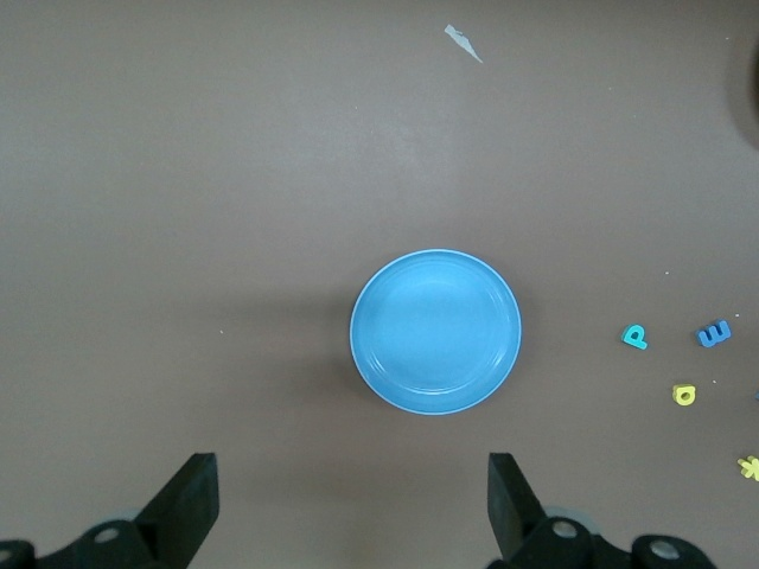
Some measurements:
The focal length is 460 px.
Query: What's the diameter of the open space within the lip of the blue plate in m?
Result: 0.184
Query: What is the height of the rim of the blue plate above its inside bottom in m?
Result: 0.017
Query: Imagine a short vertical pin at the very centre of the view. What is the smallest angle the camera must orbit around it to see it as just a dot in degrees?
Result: 9
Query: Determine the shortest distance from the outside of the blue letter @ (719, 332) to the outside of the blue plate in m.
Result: 0.226
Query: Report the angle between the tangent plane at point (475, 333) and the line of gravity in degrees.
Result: 86
